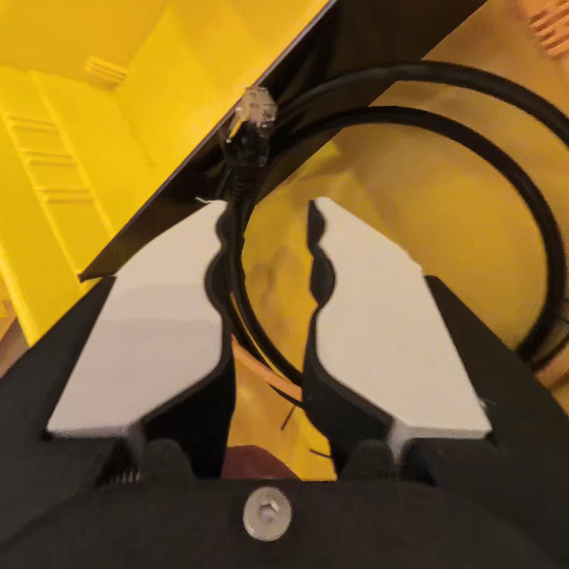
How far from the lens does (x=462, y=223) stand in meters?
0.17

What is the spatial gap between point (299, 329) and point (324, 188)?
74 mm

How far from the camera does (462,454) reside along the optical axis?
0.06 meters

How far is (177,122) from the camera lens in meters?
0.23

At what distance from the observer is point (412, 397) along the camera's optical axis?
7.0cm

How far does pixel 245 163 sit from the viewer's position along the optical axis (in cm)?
12.3

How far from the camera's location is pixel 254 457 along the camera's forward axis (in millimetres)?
164

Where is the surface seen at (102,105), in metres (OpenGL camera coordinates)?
(-0.115, 0.115, -0.236)

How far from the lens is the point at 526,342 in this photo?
150 millimetres

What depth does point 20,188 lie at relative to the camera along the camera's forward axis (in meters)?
0.17

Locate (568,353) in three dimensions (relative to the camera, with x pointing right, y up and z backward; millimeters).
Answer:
(89, -20, -134)

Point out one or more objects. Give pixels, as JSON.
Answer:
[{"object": "black cord", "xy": [404, 117]}]

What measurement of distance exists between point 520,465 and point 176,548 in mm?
48
